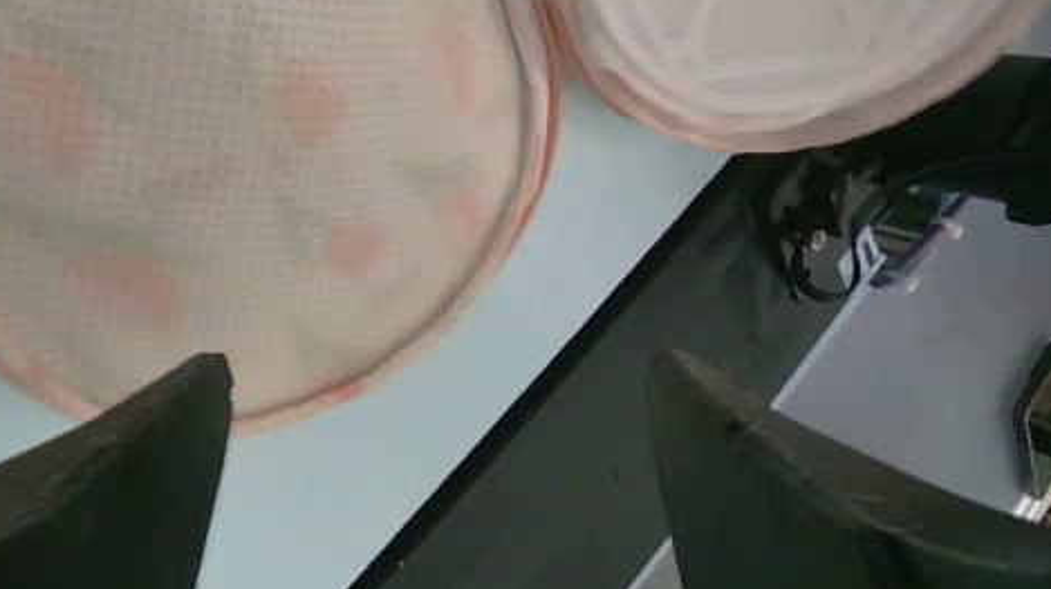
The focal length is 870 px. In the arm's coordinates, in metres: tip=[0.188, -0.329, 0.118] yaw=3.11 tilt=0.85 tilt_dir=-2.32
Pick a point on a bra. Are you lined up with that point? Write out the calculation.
Bra: pixel (178, 30)
Spot straight below the gripper: (214, 249)
Gap right in the picture ≈ -0.005 m
Gap up in the picture ≈ 0.054 m
Picture right, in the arm's axes = (cos(yaw), sin(yaw)) = (cos(3.11), sin(3.11)) = (-1.000, 0.032)
Picture up, in the arm's axes = (-sin(yaw), cos(yaw)) = (-0.032, -1.000)
Move = gap right * picture right + gap up * picture up = -0.005 * (-1.000, 0.032) + 0.054 * (-0.032, -1.000) = (0.003, -0.054) m
Target = tip + move = (0.188, -0.329) + (0.003, -0.054) = (0.191, -0.383) m
Length of the move = sqrt(0.003^2 + (-0.054)^2) = 0.054 m
Lined up (within 0.02 m)? 0.054 >= 0.02, so no
